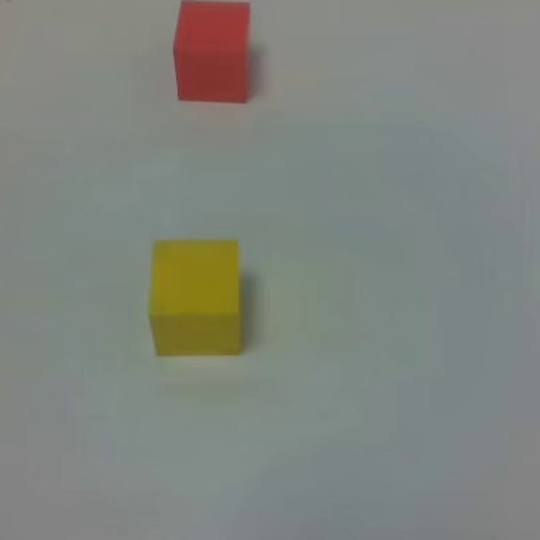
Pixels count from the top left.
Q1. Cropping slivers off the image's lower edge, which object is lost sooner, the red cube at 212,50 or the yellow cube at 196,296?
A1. The yellow cube

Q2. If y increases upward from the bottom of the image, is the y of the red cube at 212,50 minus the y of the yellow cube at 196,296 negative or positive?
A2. Positive

